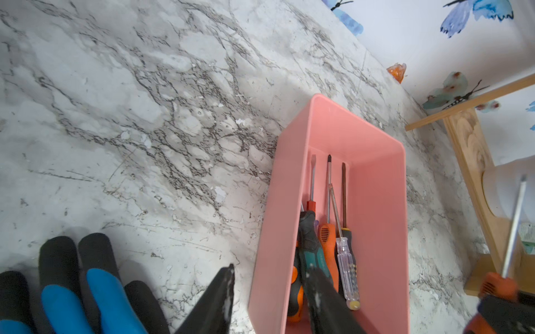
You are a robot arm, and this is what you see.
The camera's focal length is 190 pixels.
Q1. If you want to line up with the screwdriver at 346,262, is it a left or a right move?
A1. right

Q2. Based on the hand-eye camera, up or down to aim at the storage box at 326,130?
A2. up

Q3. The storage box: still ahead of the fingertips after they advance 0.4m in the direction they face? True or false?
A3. false

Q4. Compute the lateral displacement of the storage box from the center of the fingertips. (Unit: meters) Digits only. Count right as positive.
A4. 0.071

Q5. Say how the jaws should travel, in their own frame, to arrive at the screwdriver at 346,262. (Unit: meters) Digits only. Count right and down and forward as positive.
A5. [0.094, 0.111, 0.096]

